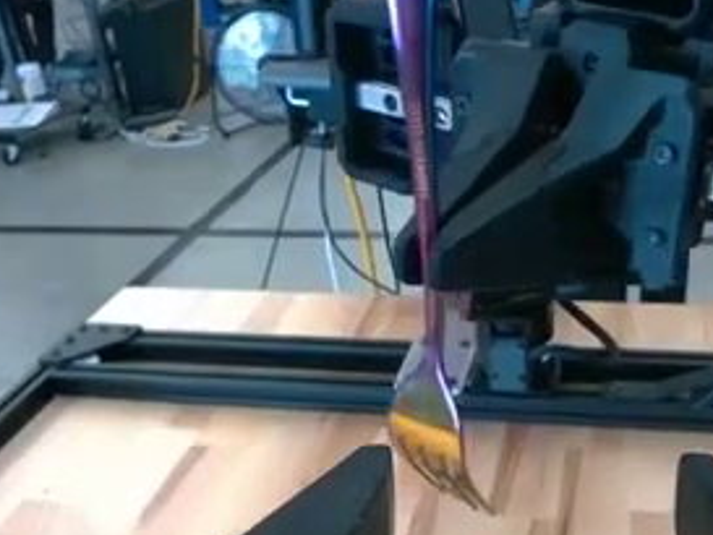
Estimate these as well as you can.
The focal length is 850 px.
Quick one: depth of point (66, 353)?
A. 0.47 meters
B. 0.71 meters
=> B.
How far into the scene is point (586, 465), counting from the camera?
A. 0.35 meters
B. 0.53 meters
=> B.
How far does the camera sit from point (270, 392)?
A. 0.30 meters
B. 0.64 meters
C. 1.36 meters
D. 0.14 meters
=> B.
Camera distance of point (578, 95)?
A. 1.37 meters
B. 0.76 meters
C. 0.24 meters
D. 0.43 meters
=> C.
